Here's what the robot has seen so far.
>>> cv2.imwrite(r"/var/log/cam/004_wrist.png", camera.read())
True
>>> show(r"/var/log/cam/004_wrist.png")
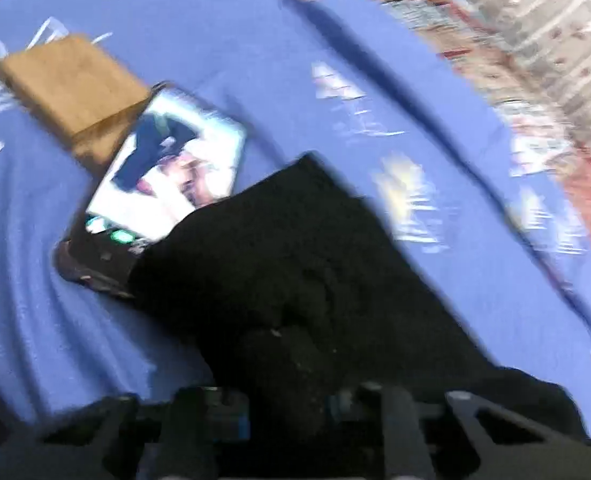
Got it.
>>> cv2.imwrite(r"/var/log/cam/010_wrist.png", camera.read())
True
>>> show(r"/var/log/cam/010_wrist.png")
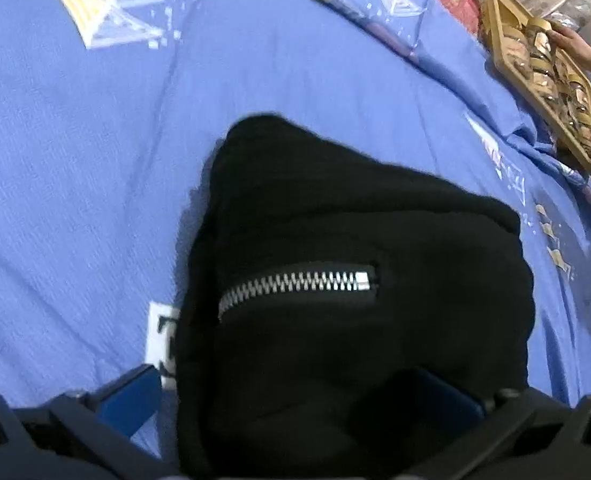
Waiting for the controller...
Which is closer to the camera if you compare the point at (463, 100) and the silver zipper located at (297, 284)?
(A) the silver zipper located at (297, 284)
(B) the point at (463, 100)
A
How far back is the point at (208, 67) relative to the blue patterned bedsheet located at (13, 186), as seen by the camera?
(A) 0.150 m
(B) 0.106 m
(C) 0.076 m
B
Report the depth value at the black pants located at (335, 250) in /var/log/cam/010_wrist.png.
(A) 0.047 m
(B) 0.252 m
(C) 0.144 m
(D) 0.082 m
C
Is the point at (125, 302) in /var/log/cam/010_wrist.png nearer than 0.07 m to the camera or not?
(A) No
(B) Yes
A
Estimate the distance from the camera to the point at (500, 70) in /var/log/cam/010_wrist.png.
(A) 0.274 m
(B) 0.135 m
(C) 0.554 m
C
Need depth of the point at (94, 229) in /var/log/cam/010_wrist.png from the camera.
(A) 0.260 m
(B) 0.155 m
B
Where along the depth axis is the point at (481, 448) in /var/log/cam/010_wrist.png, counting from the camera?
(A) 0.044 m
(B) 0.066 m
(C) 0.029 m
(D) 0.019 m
B
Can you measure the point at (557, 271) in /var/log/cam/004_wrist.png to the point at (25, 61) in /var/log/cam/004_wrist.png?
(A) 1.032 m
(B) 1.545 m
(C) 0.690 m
C
